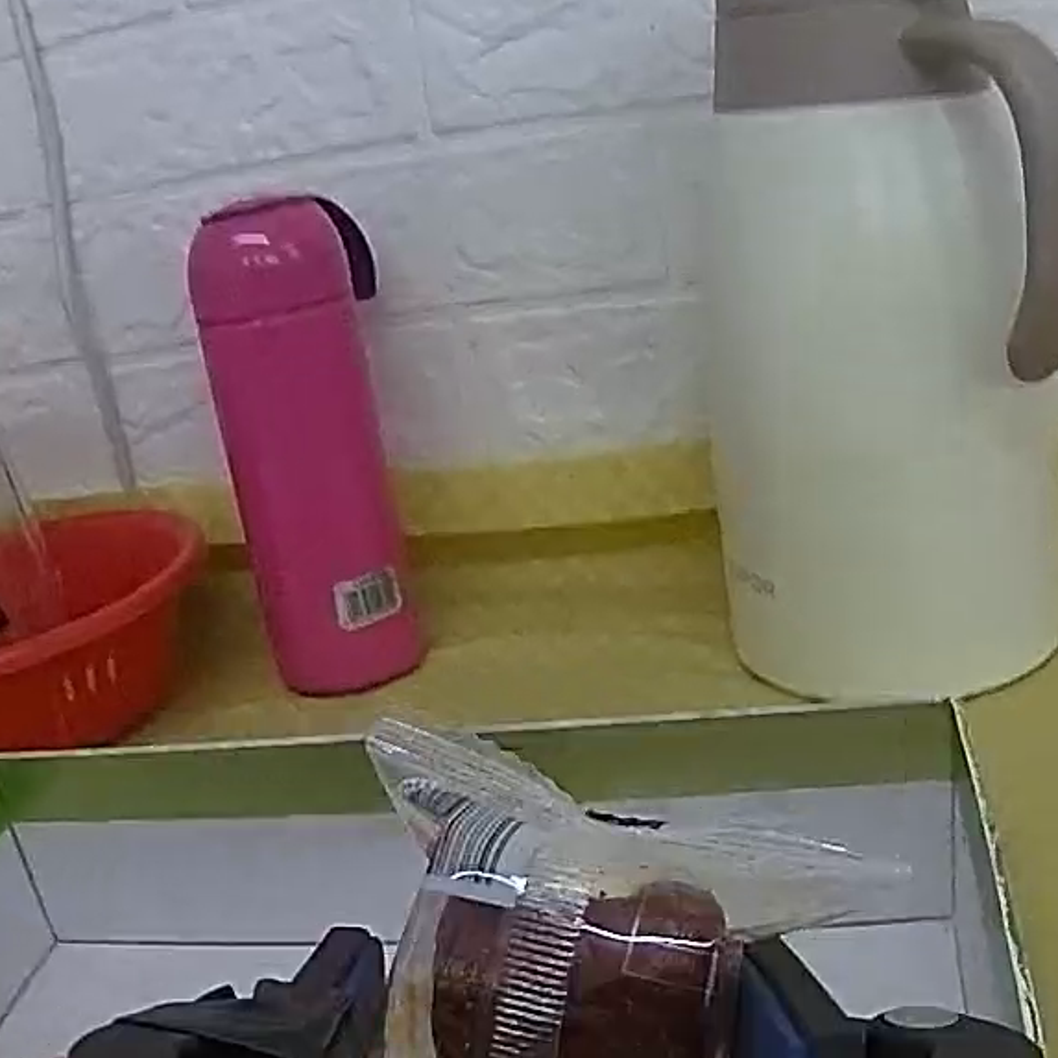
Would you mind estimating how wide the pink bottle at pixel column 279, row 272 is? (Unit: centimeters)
6.0
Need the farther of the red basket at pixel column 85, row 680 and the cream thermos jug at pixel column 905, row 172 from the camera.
red basket
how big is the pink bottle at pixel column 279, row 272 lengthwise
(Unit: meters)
0.196
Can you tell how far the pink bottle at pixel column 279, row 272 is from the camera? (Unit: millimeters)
494
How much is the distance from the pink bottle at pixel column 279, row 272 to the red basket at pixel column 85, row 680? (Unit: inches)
6.7
